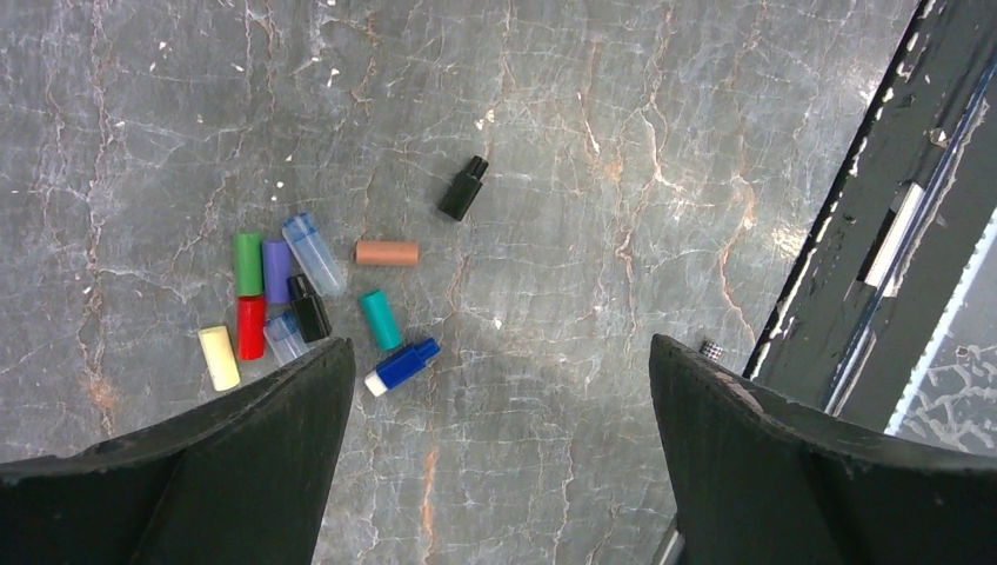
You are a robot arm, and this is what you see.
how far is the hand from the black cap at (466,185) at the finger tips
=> 127 millimetres
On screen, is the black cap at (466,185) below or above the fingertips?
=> above
